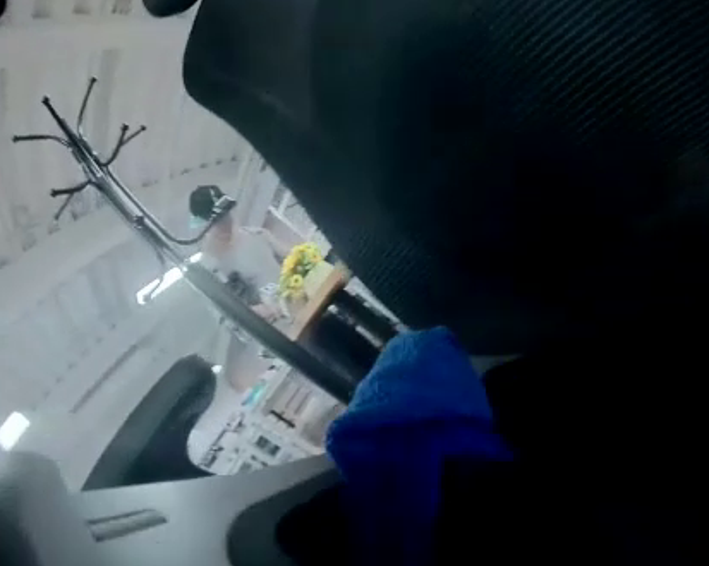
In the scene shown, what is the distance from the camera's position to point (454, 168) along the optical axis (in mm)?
120

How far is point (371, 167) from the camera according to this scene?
0.494 feet

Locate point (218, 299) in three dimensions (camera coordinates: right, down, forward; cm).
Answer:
(-26.4, 2.6, 49.1)

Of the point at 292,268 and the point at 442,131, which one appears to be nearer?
the point at 442,131

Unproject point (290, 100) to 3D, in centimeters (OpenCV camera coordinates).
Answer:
(-5.0, -13.4, 17.6)

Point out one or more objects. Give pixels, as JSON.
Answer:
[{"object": "cloth", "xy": [412, 417]}]

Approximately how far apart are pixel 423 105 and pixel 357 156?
0.166 feet

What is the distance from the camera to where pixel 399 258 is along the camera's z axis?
169 mm

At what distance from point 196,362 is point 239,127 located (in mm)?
217

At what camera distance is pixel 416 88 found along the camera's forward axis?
112 millimetres

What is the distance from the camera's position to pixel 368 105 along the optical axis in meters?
0.134

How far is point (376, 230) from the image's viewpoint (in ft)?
0.556

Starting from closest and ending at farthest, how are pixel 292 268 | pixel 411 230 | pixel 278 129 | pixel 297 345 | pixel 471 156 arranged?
pixel 471 156
pixel 411 230
pixel 278 129
pixel 297 345
pixel 292 268

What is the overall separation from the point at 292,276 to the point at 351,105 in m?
0.617

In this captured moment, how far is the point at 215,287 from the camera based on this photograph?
49.6 centimetres

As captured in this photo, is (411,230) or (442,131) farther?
(411,230)

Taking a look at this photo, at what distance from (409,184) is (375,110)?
4.6 cm

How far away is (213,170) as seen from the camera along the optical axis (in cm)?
256.9
